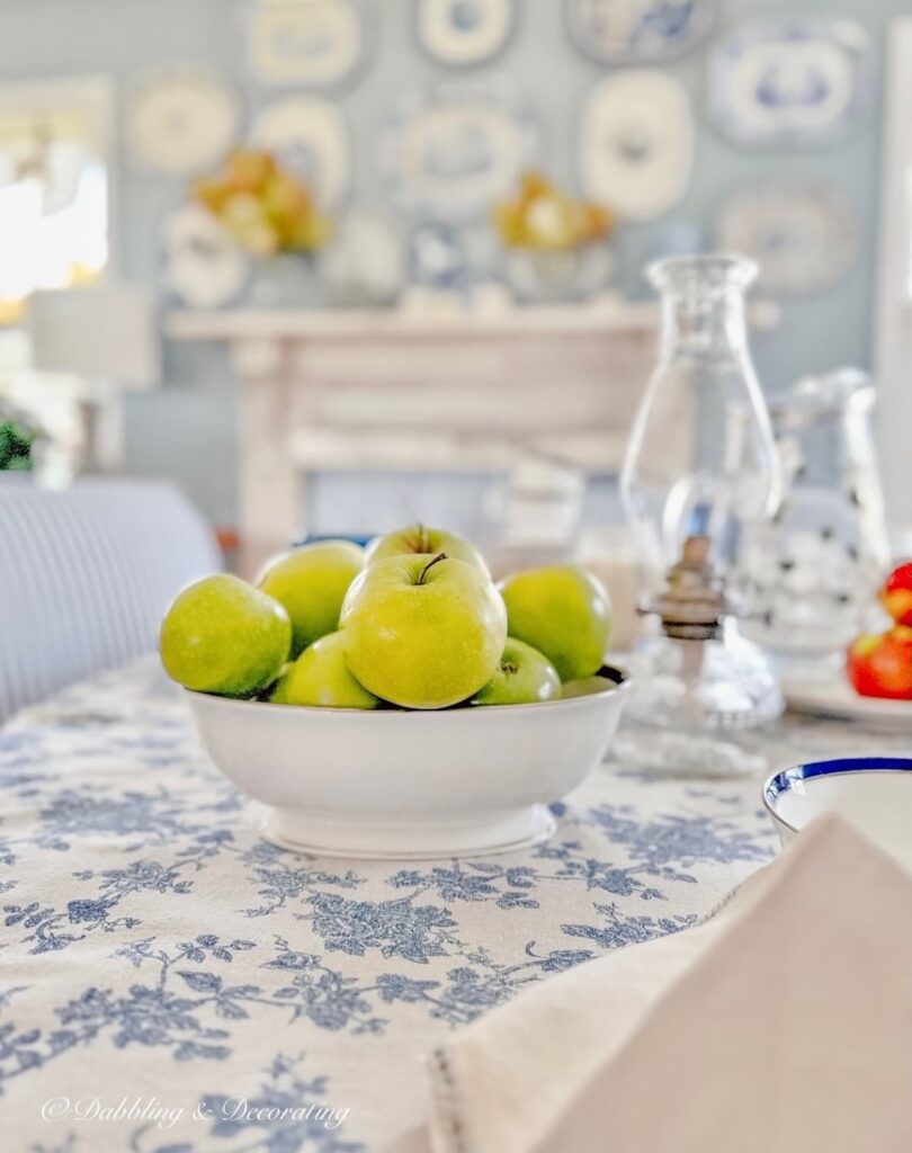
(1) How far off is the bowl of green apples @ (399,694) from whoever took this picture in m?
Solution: 0.840 m
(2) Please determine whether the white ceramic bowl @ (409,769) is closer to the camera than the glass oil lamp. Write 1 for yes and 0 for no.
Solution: 1
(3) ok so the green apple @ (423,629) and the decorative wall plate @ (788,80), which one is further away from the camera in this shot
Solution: the decorative wall plate
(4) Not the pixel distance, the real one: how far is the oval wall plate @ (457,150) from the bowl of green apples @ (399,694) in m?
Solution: 2.955 m
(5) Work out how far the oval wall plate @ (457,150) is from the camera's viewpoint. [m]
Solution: 3.633 m
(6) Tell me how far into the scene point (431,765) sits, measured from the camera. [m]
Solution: 0.854 m
